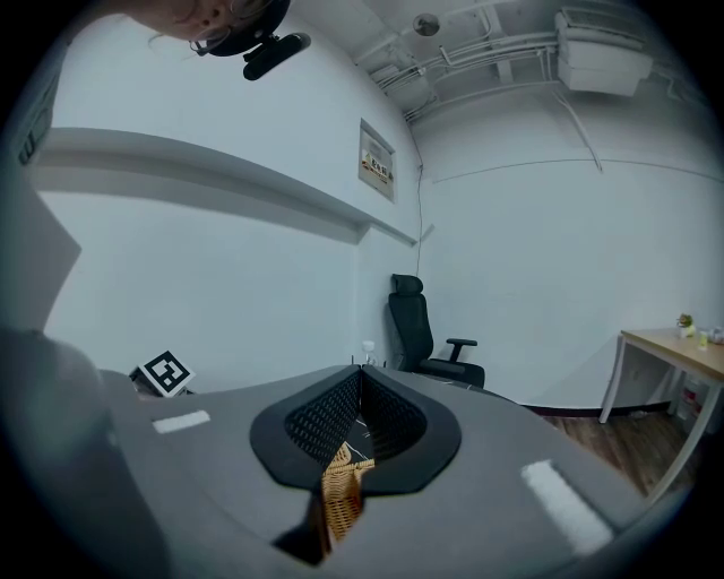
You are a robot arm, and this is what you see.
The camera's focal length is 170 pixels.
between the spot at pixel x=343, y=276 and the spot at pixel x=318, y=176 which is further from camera spot at pixel x=343, y=276
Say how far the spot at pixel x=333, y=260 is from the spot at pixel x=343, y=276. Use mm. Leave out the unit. 120
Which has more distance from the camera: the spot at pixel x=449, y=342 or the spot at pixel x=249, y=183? spot at pixel x=449, y=342
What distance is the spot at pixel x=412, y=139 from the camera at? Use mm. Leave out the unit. 1496
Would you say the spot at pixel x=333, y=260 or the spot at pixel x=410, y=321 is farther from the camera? spot at pixel x=410, y=321
